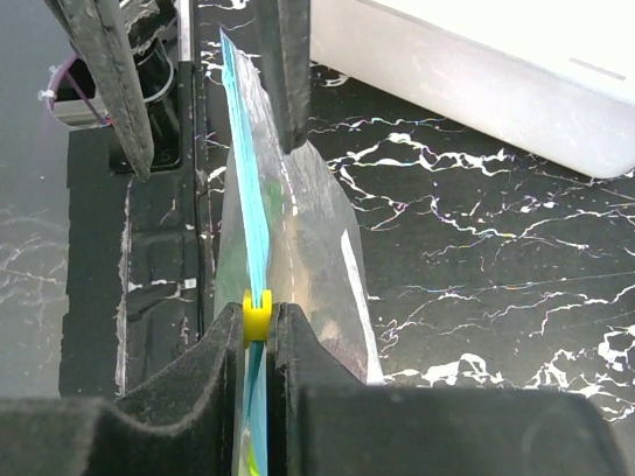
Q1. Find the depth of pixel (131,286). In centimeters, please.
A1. 43.2cm

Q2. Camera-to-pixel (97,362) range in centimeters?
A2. 40.6cm

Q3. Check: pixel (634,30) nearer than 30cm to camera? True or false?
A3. false

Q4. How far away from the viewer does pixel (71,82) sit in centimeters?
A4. 49.4cm

